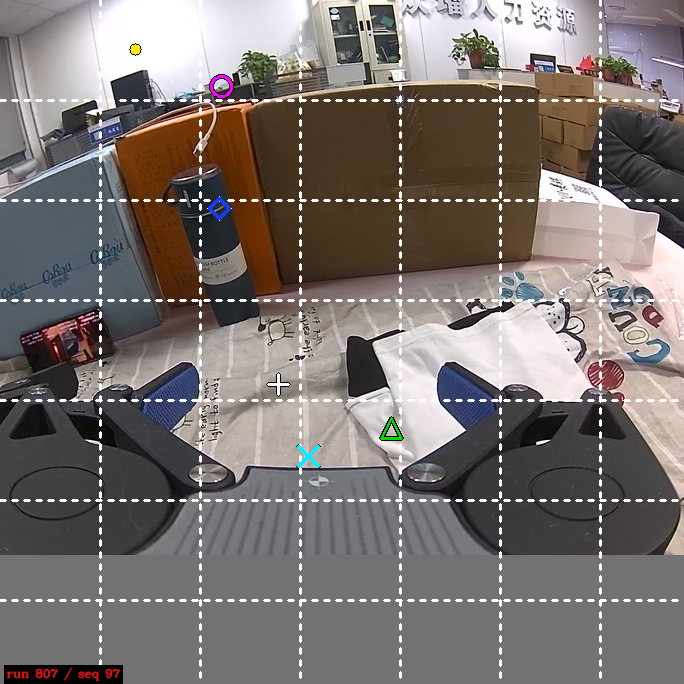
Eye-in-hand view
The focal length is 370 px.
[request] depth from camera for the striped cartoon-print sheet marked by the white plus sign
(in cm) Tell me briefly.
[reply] Close to 37.3 centimetres.
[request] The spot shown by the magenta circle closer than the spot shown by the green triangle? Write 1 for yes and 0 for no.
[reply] 0
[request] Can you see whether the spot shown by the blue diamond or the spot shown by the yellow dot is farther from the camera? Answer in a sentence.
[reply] I'd go with the spot shown by the yellow dot.
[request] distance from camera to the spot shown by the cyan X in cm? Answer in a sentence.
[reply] It's 31.1 centimetres away.
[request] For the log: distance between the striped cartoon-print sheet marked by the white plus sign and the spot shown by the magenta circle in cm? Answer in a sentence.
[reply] My estimate is 392.1 centimetres.
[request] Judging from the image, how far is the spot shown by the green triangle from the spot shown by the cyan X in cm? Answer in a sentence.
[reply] It's about 8.1 centimetres.
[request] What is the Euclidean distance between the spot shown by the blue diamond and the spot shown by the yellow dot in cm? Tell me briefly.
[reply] roughly 409.2 centimetres
